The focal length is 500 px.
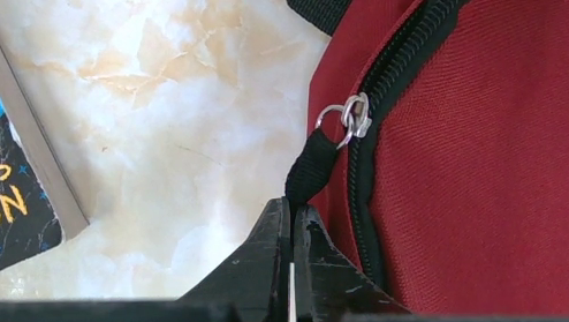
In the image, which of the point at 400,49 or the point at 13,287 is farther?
the point at 13,287

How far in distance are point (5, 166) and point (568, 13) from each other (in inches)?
8.19

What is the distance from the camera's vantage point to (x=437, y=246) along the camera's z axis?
0.603 ft

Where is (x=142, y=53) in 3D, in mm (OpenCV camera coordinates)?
(-57, -43, 198)

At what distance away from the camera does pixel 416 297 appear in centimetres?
18.2

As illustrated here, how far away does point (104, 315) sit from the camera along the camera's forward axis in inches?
1.33

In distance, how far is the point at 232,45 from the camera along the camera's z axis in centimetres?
20.2

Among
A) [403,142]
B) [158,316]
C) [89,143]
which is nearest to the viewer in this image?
[158,316]

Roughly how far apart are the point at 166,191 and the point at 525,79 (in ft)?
0.482

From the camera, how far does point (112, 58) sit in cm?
19.7

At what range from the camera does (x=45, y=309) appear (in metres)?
0.034

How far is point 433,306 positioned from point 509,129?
73mm

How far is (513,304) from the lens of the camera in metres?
0.200

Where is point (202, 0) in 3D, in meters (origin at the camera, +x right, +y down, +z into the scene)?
(-0.033, -0.064, 0.199)

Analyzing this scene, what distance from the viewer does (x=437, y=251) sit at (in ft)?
0.603

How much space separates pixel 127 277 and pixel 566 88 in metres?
0.190

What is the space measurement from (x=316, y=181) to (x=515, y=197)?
97mm

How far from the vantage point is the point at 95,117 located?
0.653ft

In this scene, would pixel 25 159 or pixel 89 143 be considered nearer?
pixel 25 159

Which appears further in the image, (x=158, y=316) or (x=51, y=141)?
(x=51, y=141)

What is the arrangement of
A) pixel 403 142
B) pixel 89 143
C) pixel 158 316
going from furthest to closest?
pixel 89 143 > pixel 403 142 > pixel 158 316

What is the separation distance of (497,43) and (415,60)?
0.173ft

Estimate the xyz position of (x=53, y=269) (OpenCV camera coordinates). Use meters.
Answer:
(-0.094, 0.044, 0.204)
